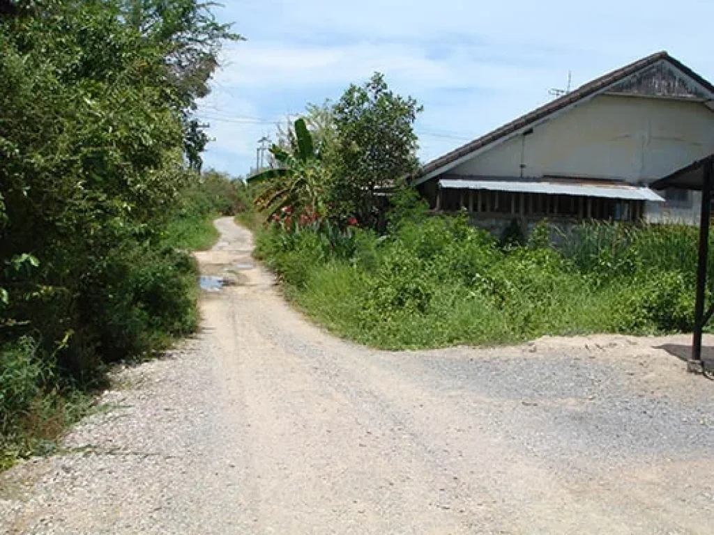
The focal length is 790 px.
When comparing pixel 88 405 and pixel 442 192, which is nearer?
pixel 88 405

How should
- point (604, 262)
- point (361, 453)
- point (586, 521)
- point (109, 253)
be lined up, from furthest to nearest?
point (604, 262) → point (109, 253) → point (361, 453) → point (586, 521)

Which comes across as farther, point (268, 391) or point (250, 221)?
point (250, 221)

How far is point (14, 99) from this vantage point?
7.38m

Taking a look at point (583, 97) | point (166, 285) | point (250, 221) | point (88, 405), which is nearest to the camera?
point (88, 405)

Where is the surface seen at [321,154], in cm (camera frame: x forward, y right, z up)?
(2278, -103, 325)

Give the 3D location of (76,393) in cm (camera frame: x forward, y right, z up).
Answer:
(850, -300, -135)

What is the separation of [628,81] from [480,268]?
23.3 feet

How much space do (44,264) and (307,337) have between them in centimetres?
649

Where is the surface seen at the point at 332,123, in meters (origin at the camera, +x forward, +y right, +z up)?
(20.59, -0.62, 3.73)

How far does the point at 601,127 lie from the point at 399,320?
8.88 metres

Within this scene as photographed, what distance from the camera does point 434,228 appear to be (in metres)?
16.3

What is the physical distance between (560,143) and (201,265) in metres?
13.5

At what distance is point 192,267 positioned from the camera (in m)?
23.0

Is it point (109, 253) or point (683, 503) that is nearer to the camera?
point (683, 503)

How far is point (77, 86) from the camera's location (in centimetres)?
941

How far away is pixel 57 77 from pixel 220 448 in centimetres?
506

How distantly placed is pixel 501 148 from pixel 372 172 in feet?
10.3

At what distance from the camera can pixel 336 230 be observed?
2058cm

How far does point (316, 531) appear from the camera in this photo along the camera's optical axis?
4965mm

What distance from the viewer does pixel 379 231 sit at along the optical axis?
20469mm

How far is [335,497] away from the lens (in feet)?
18.2

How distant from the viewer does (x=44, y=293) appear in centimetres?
773
